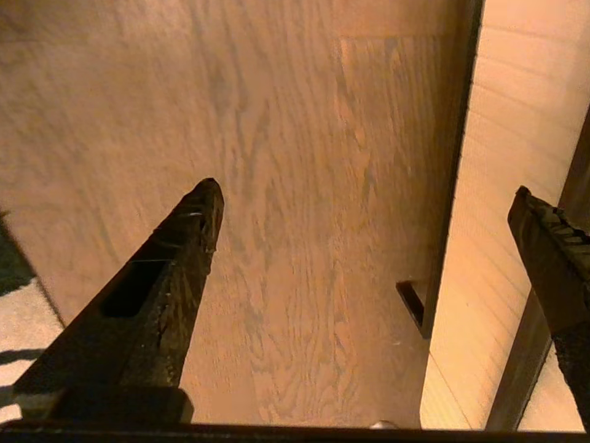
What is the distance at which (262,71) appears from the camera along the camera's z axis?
383 millimetres

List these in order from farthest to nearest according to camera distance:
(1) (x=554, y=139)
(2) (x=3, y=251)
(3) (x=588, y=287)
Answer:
(2) (x=3, y=251) → (1) (x=554, y=139) → (3) (x=588, y=287)

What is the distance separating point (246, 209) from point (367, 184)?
0.472 feet

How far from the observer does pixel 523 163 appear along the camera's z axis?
250 millimetres

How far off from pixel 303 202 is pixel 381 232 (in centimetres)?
11.6

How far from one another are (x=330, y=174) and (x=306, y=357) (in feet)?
1.003

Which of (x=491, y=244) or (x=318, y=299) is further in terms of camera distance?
(x=318, y=299)

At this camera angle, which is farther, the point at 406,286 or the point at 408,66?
the point at 406,286

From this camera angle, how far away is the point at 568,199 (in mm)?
202

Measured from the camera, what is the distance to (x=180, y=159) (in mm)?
416

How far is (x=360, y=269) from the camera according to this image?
0.532 meters

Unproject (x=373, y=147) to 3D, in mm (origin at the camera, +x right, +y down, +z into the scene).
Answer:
(89, -84, 441)

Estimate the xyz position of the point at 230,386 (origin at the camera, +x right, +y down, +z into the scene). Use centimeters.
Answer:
(-9.6, 25.0, 61.0)

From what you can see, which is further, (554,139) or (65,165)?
(65,165)

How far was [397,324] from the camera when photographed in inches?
23.67

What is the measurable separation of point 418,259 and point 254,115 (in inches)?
11.76

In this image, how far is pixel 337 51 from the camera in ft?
1.252

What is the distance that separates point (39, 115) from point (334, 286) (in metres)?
0.376

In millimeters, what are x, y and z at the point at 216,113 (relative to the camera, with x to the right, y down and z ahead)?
(-77, -106, 398)

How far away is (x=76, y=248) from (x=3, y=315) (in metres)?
0.127

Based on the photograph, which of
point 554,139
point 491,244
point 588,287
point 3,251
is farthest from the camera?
point 3,251

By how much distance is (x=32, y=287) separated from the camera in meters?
0.465

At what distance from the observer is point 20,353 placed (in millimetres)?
510
